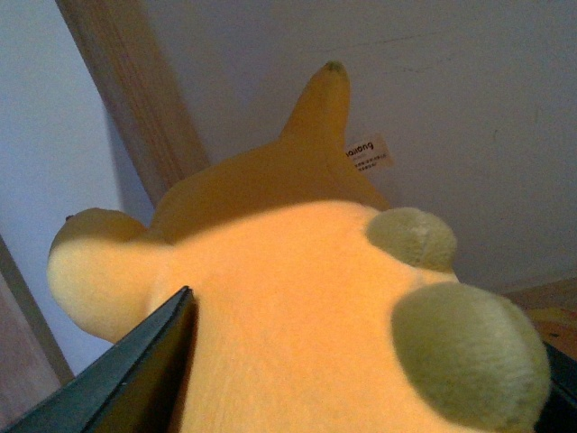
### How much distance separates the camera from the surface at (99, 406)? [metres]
0.060

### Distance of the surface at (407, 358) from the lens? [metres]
0.063

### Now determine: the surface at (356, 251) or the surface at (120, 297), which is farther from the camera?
surface at (120, 297)

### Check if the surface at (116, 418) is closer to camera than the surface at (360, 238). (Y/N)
Y

